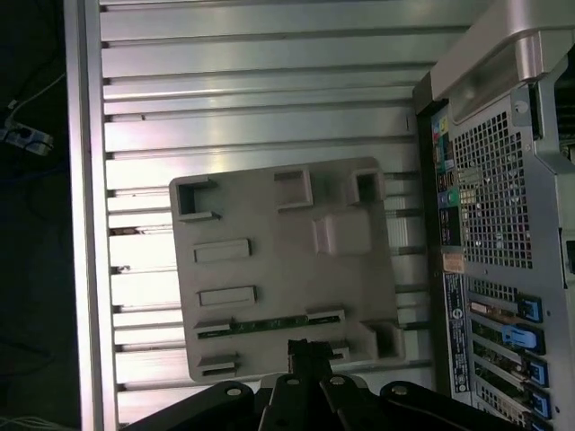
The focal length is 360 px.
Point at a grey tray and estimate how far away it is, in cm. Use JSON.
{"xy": [270, 243], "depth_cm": 36.0}
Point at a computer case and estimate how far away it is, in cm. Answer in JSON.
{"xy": [485, 180], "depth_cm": 27.9}
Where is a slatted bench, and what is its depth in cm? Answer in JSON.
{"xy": [252, 81], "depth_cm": 37.5}
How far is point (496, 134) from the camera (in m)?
0.26
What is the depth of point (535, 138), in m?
0.22
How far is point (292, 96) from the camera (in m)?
0.38
